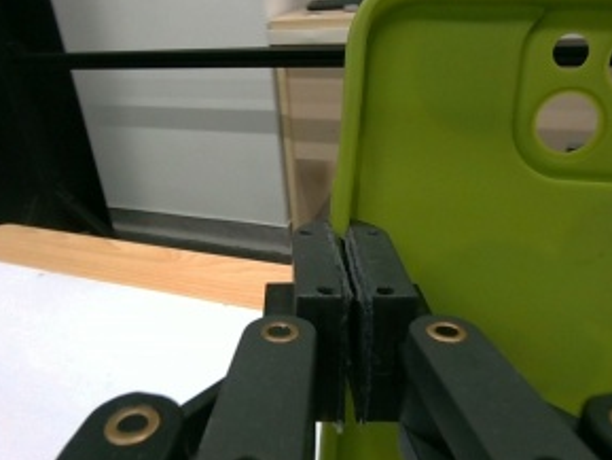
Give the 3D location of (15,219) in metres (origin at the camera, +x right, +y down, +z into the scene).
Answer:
(-0.930, -0.034, 1.451)

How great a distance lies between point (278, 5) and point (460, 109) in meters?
1.368

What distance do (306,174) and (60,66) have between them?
2.658 ft

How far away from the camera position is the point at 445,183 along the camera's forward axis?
0.120m

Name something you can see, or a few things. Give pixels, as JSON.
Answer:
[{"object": "lime-green phone case", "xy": [536, 189]}]

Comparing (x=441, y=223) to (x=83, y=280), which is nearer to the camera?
(x=441, y=223)

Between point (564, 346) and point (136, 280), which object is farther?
point (136, 280)

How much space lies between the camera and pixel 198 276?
474 mm

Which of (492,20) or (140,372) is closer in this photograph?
(492,20)

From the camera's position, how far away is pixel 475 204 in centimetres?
12.0

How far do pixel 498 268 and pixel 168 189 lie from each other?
5.492 ft

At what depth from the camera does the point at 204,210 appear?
1686 mm

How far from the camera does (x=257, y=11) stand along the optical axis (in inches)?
49.30

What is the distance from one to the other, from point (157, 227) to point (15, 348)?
146.2 cm

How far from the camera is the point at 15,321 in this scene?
15.67 inches

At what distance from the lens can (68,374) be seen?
34.0 centimetres

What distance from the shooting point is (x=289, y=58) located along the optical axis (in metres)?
1.011

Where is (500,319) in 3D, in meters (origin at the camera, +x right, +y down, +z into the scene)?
(0.051, 0.023, 0.121)
